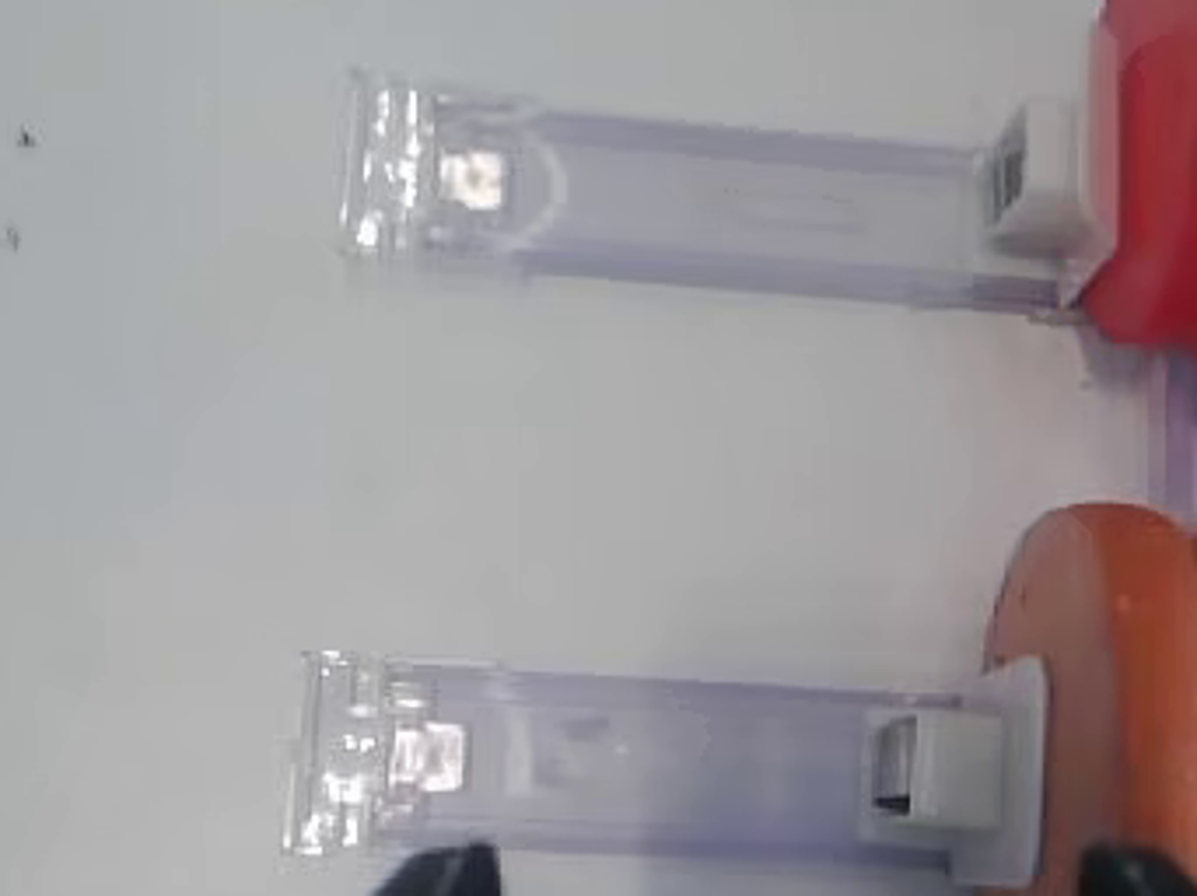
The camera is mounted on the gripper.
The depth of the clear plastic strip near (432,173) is 34.1 cm.
